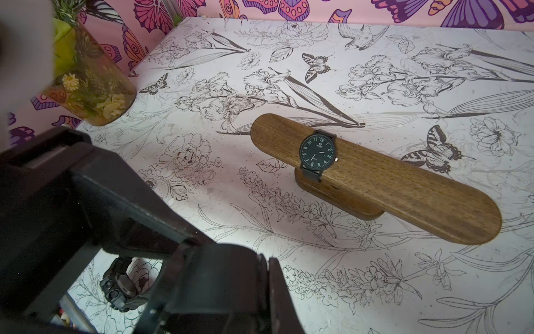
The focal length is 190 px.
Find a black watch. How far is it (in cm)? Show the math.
Position in the image: (318, 146)
Edges: (300, 156), (336, 155)
Size in pixels = sqrt((336 - 300)^2 + (156 - 155)^2) = 36 px
Physical size ≈ 3.9 cm
Distance from the camera = focal length * physical size / size in pixels = 190 * 3.9 / 36 = 20.6 cm
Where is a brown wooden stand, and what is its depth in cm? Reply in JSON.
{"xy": [370, 183], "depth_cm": 19.2}
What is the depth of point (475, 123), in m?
0.282
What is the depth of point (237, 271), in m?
0.066
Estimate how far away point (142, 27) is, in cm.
63.3
